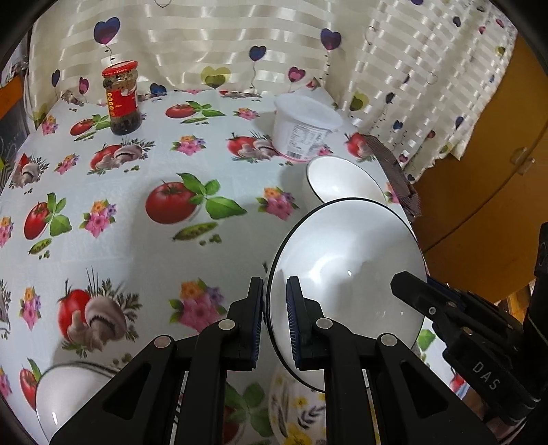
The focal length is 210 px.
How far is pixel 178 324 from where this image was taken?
17.5cm

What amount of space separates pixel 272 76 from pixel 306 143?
284 mm

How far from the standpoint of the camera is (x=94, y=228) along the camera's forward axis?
193mm

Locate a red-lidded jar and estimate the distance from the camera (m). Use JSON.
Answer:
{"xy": [122, 98], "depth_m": 0.228}

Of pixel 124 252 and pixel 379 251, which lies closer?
pixel 379 251

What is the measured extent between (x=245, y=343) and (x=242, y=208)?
0.685ft

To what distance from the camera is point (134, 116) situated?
0.278 m

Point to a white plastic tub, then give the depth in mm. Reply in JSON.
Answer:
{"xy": [305, 127], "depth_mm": 281}

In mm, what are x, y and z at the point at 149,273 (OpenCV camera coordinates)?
(-129, 45, 191)

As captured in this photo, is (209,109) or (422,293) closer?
(422,293)

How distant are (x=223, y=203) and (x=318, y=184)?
0.427ft

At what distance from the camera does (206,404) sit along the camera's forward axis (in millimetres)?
40

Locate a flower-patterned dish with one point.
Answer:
(298,414)

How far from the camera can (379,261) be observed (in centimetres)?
14.5

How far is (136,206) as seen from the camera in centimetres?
22.5

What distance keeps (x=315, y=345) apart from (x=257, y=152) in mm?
321

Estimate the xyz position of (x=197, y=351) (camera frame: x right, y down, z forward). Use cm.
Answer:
(-2.6, 4.2, 6.1)

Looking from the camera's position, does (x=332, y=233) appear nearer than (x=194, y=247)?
Yes

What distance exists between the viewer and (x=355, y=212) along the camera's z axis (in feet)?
0.439

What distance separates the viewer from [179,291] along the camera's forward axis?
0.630 feet
